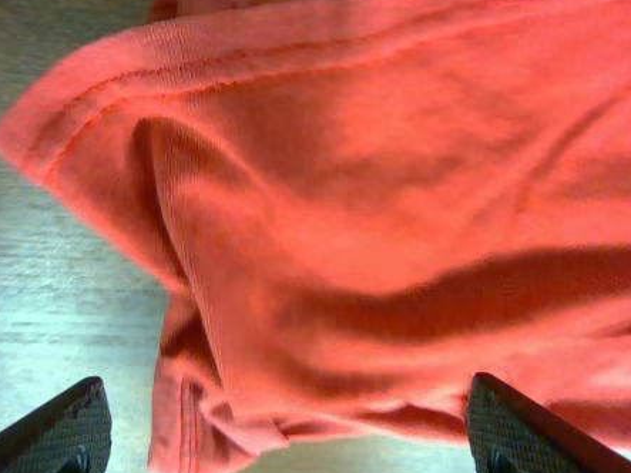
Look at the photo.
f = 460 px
depth from camera for the spot at column 143, row 465
Give it in cm. 26.5 centimetres.
depth from camera for the spot at column 312, row 468
Give it in cm. 27.0 centimetres.
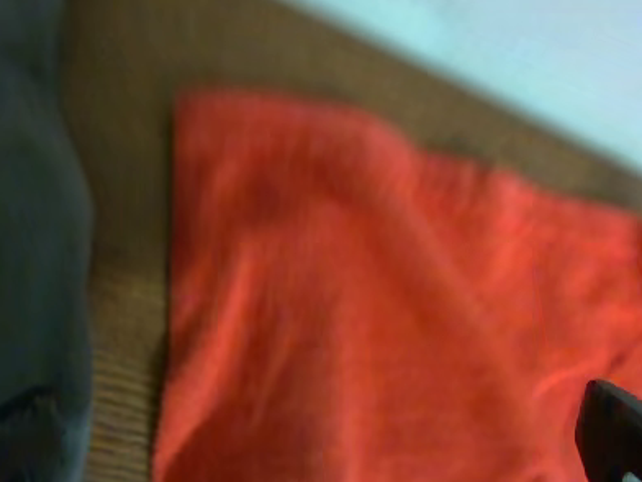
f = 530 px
depth from camera for the spot at column 398, row 428
Give it in cm. 14.3 centimetres.
depth from camera for the spot at column 40, row 150
Give it in cm. 11.9 centimetres.
